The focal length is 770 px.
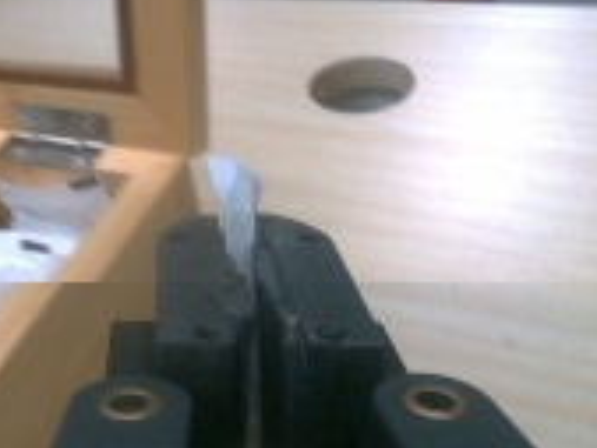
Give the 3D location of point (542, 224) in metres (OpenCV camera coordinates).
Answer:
(0.086, 0.000, 0.299)

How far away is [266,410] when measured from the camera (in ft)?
0.283

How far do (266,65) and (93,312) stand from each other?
239 millimetres

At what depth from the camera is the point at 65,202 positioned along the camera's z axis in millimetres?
233

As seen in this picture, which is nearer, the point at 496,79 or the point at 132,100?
the point at 132,100

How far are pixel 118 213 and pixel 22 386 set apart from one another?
5.7cm

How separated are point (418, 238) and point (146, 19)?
13.6 cm

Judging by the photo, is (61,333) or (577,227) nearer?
(61,333)

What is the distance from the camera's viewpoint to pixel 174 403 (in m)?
0.070

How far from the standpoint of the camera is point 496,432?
7.0 cm

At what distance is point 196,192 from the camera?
0.762 feet

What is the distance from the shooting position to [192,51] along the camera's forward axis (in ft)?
0.714

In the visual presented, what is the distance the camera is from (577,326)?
0.863 ft

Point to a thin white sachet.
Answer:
(231, 213)

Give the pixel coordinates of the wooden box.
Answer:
(1,386)

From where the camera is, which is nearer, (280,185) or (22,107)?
(22,107)

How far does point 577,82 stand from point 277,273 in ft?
0.996

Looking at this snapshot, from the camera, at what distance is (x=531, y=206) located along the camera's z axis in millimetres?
306

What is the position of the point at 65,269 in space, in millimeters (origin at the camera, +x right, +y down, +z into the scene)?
(-60, 12, 192)
